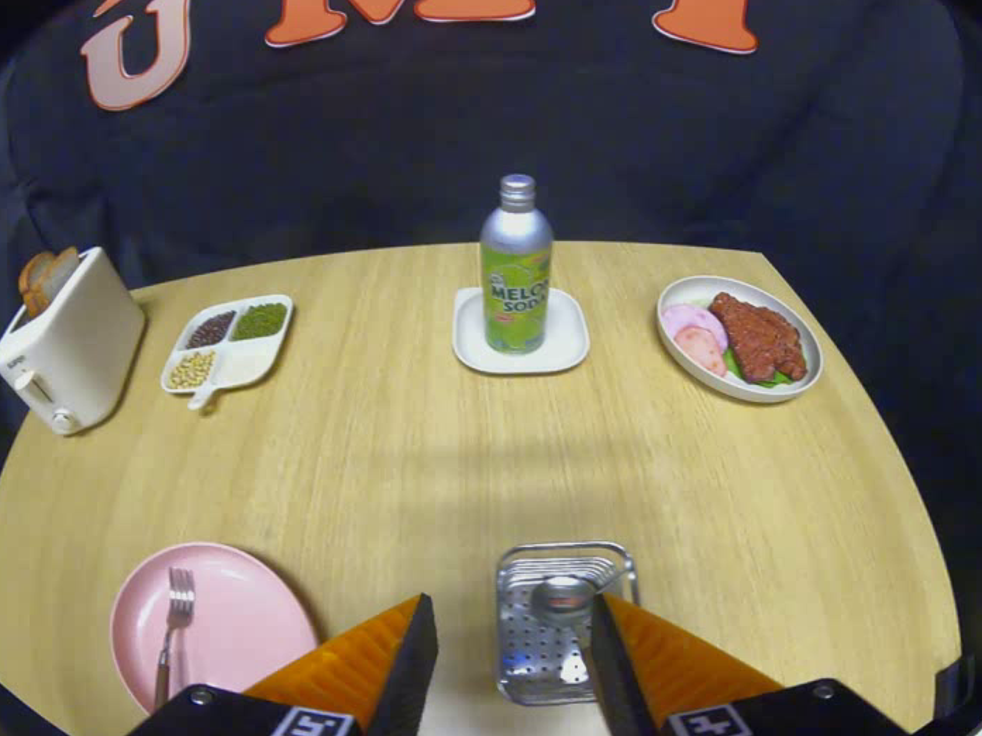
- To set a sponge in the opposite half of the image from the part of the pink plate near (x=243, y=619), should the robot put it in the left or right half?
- right
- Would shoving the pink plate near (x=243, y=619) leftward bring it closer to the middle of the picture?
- no
